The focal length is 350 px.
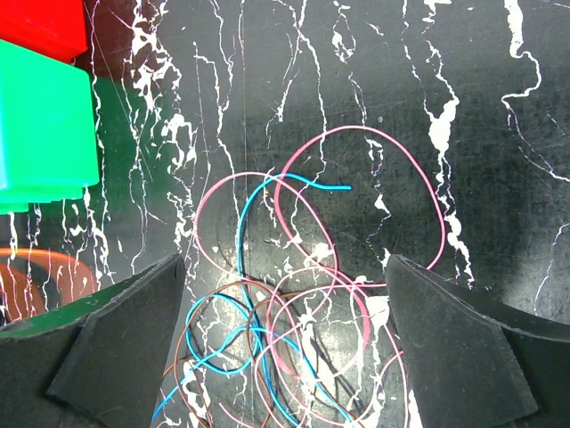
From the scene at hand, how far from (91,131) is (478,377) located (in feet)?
1.09

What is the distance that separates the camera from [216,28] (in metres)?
0.25

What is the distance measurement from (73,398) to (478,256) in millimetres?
183

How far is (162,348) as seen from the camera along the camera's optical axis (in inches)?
4.79

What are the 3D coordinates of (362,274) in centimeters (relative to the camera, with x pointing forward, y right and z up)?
(20.9, 4.4, -3.4)

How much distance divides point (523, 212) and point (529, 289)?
0.126 feet

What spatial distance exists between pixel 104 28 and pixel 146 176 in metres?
0.14

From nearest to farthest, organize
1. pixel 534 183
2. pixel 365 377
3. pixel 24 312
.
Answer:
pixel 534 183, pixel 365 377, pixel 24 312

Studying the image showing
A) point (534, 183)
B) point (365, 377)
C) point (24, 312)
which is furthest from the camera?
point (24, 312)

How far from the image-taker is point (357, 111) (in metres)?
0.21

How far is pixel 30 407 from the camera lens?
0.06 m

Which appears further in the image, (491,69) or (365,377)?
(365,377)

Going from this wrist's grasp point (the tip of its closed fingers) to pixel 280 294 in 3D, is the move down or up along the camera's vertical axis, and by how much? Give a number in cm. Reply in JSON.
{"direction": "down", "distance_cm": 3.2}

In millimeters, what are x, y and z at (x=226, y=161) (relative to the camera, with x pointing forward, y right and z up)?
(250, -44, 40)

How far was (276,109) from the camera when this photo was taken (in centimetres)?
23.2

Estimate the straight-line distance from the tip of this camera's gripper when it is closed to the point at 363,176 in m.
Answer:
0.09

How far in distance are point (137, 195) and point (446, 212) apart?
0.772 feet

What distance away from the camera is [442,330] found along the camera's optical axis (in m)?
0.10

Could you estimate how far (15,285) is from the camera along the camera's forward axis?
0.37 meters

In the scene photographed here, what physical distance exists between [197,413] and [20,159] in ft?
0.75

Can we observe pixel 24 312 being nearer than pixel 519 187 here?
No

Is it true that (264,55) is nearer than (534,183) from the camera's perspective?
No

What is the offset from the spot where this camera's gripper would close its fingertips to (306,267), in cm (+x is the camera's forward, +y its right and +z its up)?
(7.5, 1.3, -1.2)

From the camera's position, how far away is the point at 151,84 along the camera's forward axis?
0.28 meters

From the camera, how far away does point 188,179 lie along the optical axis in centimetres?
26.6

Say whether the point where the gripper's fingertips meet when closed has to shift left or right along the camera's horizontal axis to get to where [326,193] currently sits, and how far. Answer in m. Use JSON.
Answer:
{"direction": "right", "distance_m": 0.025}

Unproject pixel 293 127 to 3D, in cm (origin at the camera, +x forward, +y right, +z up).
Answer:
(22.7, 0.3, 5.8)
